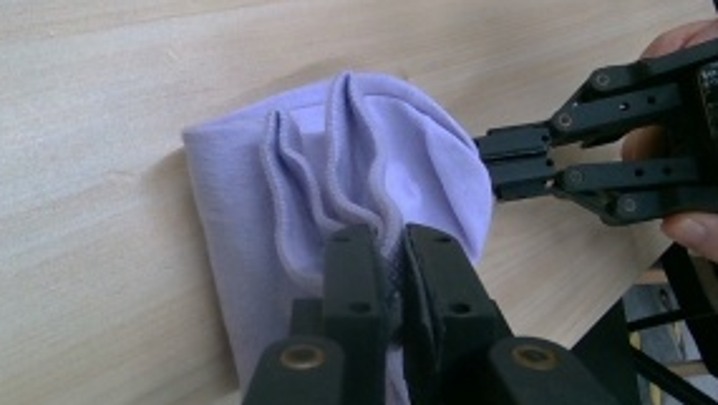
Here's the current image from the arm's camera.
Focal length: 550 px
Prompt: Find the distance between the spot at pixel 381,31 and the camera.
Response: 23.1 cm

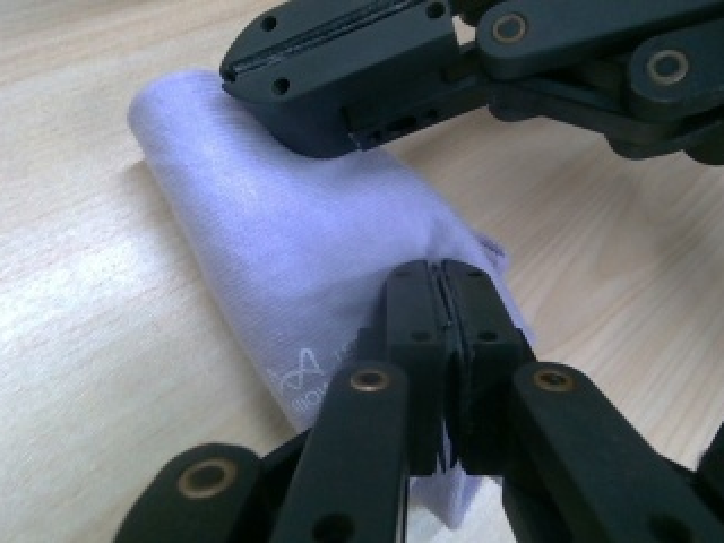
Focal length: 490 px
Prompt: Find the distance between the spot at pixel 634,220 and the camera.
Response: 17.4 cm

